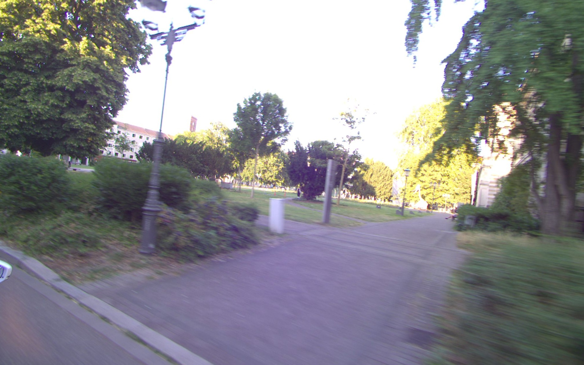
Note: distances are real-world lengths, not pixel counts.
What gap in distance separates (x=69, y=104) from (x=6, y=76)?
137 inches

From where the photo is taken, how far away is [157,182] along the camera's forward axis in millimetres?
4849

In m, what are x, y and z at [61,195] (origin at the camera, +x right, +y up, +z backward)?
(-4.78, -0.09, -6.18)

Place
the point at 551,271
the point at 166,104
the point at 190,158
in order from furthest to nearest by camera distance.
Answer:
1. the point at 190,158
2. the point at 166,104
3. the point at 551,271

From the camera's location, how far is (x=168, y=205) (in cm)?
599

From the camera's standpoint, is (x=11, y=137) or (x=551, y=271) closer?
(x=551, y=271)

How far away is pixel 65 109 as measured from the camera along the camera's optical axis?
21.5 m

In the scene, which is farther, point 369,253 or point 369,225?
point 369,225

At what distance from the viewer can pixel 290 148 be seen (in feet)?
94.9

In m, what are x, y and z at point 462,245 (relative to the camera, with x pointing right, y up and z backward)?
(5.30, -1.66, -9.39)

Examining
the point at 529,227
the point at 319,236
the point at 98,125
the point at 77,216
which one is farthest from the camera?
the point at 98,125

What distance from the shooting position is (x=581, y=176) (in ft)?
34.4

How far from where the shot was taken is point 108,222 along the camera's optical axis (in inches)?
228

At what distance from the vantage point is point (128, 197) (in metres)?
5.40

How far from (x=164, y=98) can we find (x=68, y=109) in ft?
74.4

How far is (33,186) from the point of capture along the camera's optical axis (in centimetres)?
536

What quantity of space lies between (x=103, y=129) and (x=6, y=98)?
585 centimetres

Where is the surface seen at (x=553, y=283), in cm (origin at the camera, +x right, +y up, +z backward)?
(227, -77, -262)

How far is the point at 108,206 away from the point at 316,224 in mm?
6513

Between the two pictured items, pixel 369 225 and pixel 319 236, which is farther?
pixel 369 225

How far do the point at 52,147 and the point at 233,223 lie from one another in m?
23.0

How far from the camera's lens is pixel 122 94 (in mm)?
24866

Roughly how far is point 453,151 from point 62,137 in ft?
83.5
